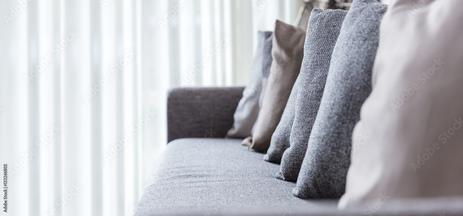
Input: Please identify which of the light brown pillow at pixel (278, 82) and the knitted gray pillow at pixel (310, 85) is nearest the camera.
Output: knitted gray pillow
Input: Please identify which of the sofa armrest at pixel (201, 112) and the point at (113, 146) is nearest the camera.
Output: sofa armrest at pixel (201, 112)
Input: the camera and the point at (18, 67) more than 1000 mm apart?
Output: yes
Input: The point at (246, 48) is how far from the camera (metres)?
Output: 2.62
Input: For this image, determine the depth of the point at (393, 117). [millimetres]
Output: 895
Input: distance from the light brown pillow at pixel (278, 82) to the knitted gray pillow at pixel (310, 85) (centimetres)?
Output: 38
